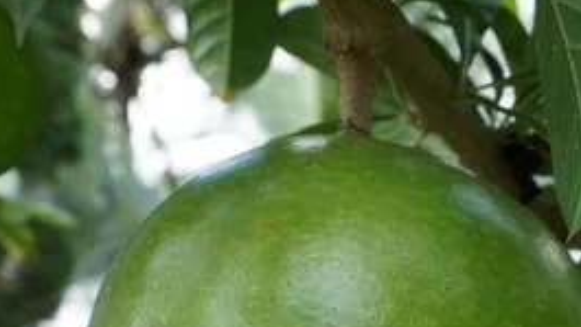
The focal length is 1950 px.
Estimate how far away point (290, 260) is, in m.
0.633
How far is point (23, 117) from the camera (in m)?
0.764
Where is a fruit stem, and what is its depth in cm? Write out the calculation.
Position in the image: (356, 91)
Edges: (356, 51), (356, 130)
Size in pixels = 130 - 51 = 79 px
True size ≈ 2.8 cm
Distance = focal length × true size / size in pixels = 1950 × 2.8 / 79 = 69.1 cm
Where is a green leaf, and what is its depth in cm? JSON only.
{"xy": [571, 55], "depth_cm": 63.5}
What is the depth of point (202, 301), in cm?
63.5
